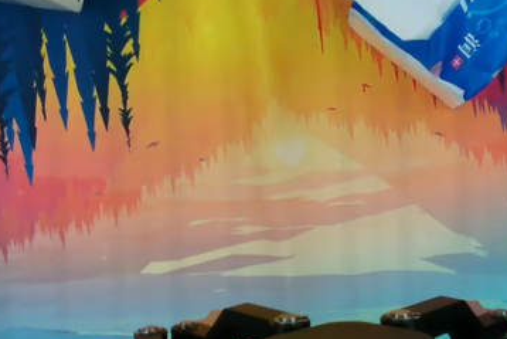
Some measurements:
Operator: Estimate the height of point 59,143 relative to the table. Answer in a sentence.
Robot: Its height is 0.0 cm.
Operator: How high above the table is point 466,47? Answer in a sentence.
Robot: Its height is 3.6 cm.
